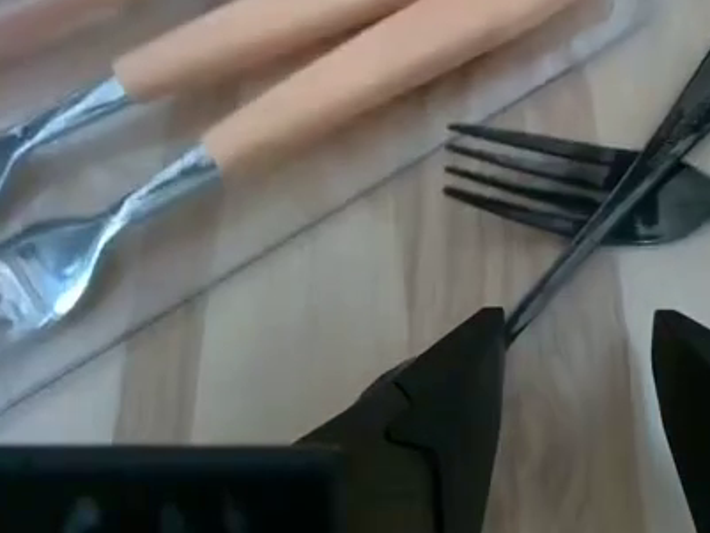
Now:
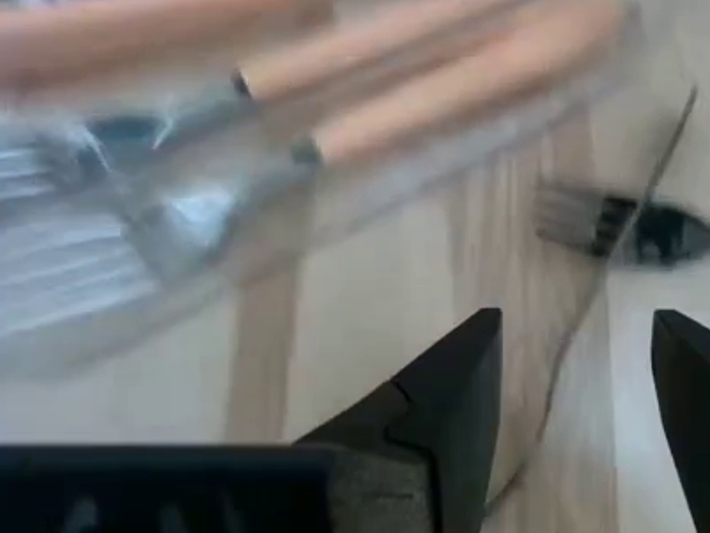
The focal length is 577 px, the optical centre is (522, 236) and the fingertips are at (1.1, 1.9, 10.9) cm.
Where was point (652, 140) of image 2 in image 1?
[674, 98]
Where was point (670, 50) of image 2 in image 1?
out of view
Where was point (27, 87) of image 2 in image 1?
out of view
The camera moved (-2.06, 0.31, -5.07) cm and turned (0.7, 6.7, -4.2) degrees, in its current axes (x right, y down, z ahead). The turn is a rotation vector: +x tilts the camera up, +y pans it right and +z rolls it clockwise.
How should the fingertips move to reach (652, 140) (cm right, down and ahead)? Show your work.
In image 1: (674, 98)
Lens distortion: small
Without the rotation = (674, 98) rotated by (-0.7, -6.7, 4.2) degrees = (613, 117)
Parallax in x = 613 - 652 = -39 px
Pixels from centre = 613 - 522 = 91 px
Depth = (focal length × move right - pixels from centre × move ahead) / parallax = (577 × (-2.06) - 91 × (-5.07)) / (-39) = (-1188.62 - (-461.37)) / (-39) = -727.25 / (-39) = 18.6 cm
Right of the camera = (x - centre x) × depth / focal length = (652 - 522) × 18.6 / 577 = 4.2 cm
Down from the camera = (y - centre y) × depth / focal length = (140 - 236) × 18.6 / 577 = -3.1 cm
From the fingertips = (right, down, depth) - fingertips = (4.2, -3.1, 18.6) - (1.1, 1.9, 10.9) = (3.1, -5.0, 7.7) cm
Would closing now pinch that exact spot? no
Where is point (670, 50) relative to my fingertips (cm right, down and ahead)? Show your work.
In image 1: out of view, so can't triangulate
Depth by eye ≈ 21.2 cm
Right of the camera = (x - centre x) × depth / focal length = (670 - 522) × 21.2 / 577 = 5.4 cm
Down from the camera = (y - centre y) × depth / focal length = (50 - 236) × 21.2 / 577 = -6.8 cm
From the fingertips = (right, down, depth) - fingertips = (5.4, -6.8, 21.2) - (1.1, 1.9, 10.9) = (4.3, -8.7, 10.3) cm
Would closing now pinch that exact spot? no
